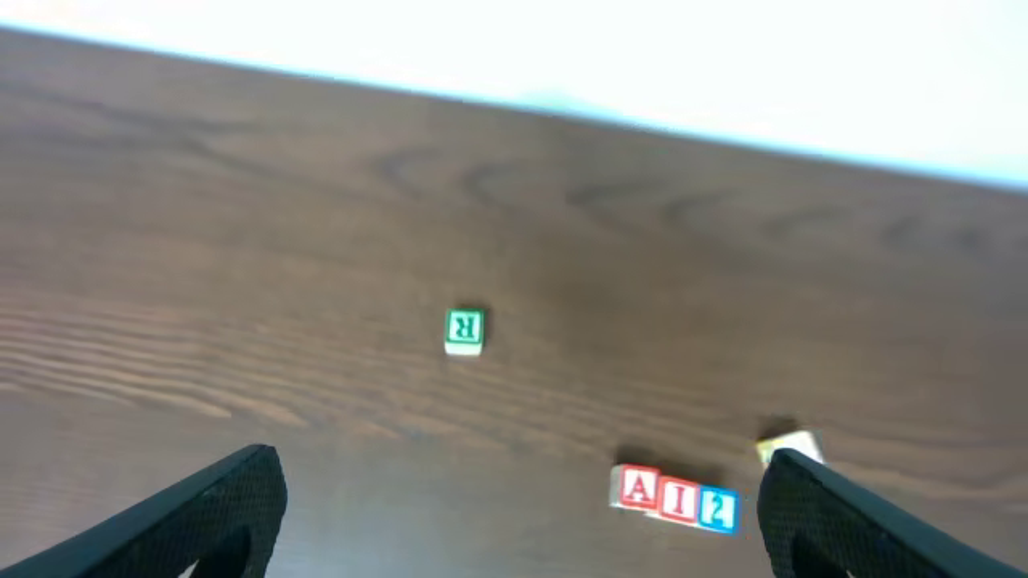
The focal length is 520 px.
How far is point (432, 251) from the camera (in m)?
0.48
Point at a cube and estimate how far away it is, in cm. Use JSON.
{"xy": [466, 320], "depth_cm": 43.0}
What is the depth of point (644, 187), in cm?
53.5
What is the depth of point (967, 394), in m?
0.49
